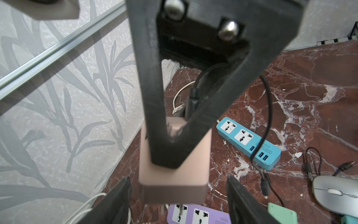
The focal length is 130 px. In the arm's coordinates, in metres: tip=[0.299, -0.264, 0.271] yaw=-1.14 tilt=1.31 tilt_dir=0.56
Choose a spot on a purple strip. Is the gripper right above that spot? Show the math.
Purple strip: at (200, 215)
Going straight down, the gripper lands at: (177, 182)
Error right in the picture ≈ -0.063 m (as if seen from straight overhead; perspective puts the point's pixel right of the landing spot)
Error up in the picture ≈ 0.018 m (as if seen from straight overhead; perspective puts the point's pixel below the landing spot)
Picture right, in the arm's axes = (cos(yaw), sin(yaw)) = (cos(-1.14), sin(-1.14)) = (0.418, -0.909)
Picture up, in the arm's axes = (-sin(yaw), cos(yaw)) = (0.909, 0.418)
Move = error right * picture right + error up * picture up = -0.063 * (0.418, -0.909) + 0.018 * (0.909, 0.418) = (-0.010, 0.065) m
New position = tip + move = (0.299, -0.264) + (-0.010, 0.065) = (0.289, -0.199) m
Length of the move = sqrt((-0.010)^2 + 0.065^2) = 0.066 m
Lined up (within 0.02 m)? 0.066 >= 0.02, so no
